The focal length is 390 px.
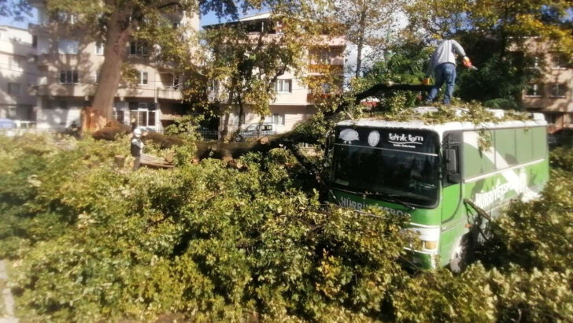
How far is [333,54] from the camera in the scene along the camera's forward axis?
903 inches

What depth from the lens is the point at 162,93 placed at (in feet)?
117

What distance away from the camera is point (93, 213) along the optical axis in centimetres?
523

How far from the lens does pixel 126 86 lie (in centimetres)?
3381

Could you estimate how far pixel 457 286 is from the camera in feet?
14.5

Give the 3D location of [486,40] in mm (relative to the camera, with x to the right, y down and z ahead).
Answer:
(11240, -6779, 21922)

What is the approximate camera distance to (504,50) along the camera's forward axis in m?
21.6

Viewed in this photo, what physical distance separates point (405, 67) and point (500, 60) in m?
6.68

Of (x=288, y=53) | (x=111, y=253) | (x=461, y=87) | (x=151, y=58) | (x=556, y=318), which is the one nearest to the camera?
(x=556, y=318)

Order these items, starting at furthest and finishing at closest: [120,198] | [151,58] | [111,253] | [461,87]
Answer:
[151,58] → [461,87] → [120,198] → [111,253]

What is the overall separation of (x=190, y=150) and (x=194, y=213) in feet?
15.1

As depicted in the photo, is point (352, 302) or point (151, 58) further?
point (151, 58)

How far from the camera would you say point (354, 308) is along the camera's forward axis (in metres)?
4.95

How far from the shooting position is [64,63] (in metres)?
34.6

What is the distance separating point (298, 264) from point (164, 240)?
180 cm

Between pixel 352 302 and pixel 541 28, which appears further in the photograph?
pixel 541 28

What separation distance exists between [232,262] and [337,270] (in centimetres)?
127

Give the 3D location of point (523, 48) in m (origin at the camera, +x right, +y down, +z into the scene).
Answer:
(13.70, -6.54, 22.62)

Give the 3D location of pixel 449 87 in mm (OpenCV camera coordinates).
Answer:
(3327, -1506, 7996)

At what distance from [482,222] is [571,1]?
12.8 meters

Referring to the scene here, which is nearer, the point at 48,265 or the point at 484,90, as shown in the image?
the point at 48,265

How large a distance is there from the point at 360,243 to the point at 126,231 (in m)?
3.02

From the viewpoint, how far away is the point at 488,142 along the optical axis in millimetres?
6348
